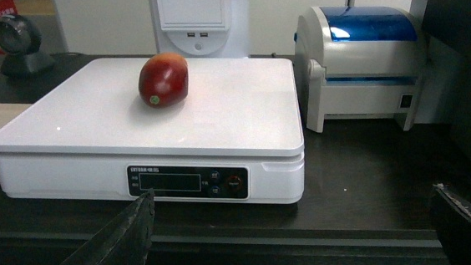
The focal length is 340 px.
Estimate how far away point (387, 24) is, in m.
0.494
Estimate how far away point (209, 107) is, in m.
0.438
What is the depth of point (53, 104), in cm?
44.8
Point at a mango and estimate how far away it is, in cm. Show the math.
Position in the image: (163, 78)
Edge pixels: (139, 79), (188, 79)
Size in the image = 188 - 139 = 49 px
True size ≈ 5.9 cm
Depth = focal length * true size / size in the image = 340 * 5.9 / 49 = 40.9 cm
